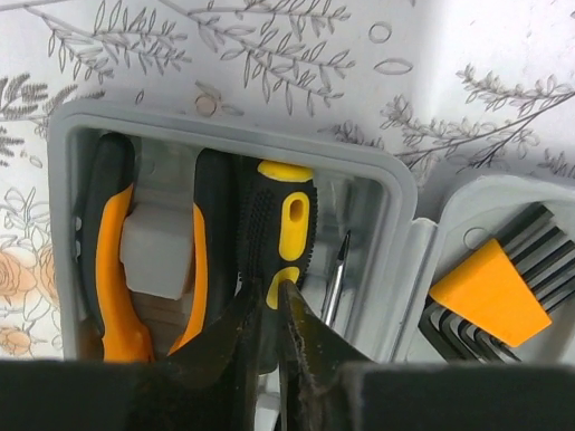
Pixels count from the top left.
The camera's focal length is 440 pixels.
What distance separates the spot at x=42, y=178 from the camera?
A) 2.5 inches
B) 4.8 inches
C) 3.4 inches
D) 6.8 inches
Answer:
D
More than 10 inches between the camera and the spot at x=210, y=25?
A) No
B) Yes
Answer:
A
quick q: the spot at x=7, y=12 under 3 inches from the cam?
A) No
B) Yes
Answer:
A
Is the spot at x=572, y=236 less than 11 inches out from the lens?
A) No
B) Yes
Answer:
B
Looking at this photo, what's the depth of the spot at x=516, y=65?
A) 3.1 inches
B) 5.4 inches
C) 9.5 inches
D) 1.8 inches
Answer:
B
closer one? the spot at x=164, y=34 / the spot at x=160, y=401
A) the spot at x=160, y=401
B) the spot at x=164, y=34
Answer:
A
